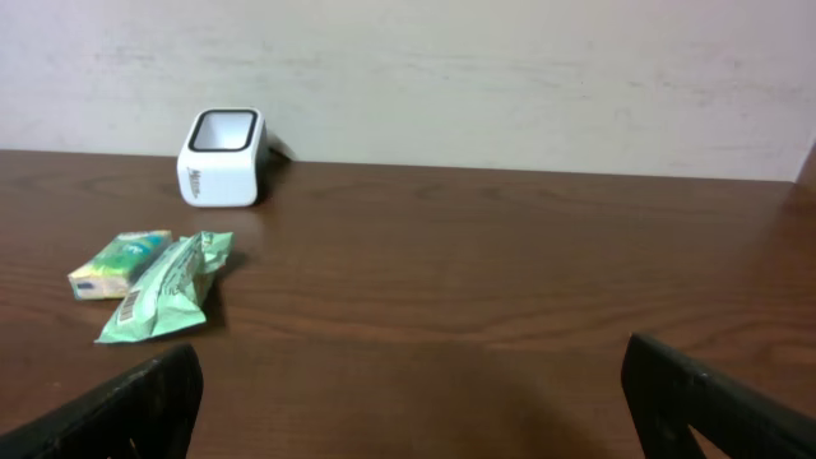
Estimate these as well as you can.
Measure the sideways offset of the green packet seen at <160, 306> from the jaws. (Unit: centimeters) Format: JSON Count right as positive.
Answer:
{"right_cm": -17.8}
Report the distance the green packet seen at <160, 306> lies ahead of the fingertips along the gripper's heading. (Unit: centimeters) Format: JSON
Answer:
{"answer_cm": 17.4}
